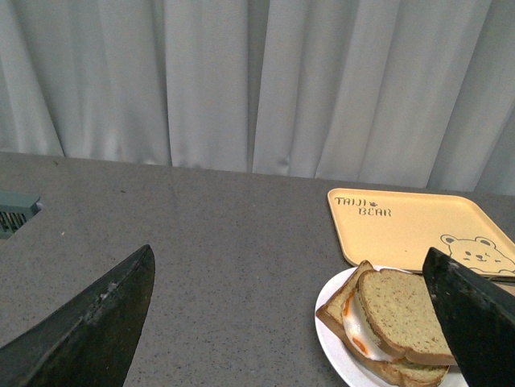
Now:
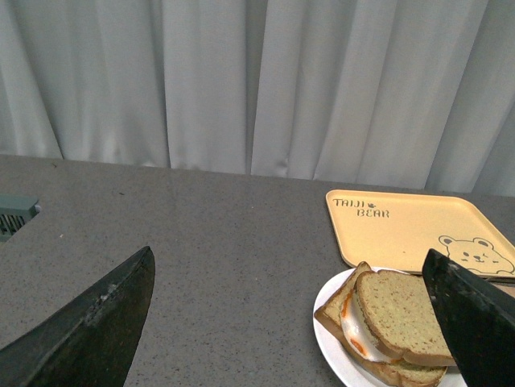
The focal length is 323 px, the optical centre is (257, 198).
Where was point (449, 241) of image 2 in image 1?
[451, 240]
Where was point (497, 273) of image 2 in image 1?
[499, 273]
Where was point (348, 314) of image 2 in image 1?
[350, 313]
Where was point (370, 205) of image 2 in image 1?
[372, 204]
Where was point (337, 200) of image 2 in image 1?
[339, 198]
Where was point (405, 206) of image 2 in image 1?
[407, 205]
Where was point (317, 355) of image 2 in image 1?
[319, 354]
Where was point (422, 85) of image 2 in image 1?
[424, 83]
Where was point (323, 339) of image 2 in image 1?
[325, 338]
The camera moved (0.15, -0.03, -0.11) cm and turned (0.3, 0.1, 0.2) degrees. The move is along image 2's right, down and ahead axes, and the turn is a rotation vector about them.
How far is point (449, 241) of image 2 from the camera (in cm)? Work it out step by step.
Match in image 1: (451, 240)
Lens distortion: small
Corrected for the turn = (451, 240) rotated by (-0.3, -0.1, -0.2) degrees = (451, 241)
Shift in x = 451 - 449 = 2 px, too small to triangulate
Estimated depth ~ 57.2 cm
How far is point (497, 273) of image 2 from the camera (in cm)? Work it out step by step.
Match in image 1: (499, 273)
Lens distortion: small
Corrected for the turn = (499, 273) rotated by (-0.3, -0.1, -0.2) degrees = (499, 274)
Shift in x = 499 - 497 = 2 px, too small to triangulate
Estimated depth ~ 50.5 cm
